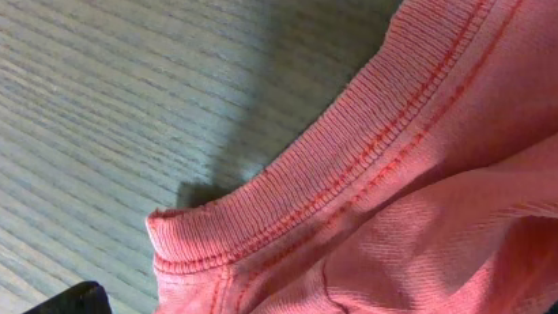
A hand reaching in from which edge of the photo is less likely to knock the red fabric at (519, 169), left or right?
Left
Suppose you stand behind the camera facing the same way. Which shoulder, right or left, is the red fabric at (519, 169) closer to?
Right
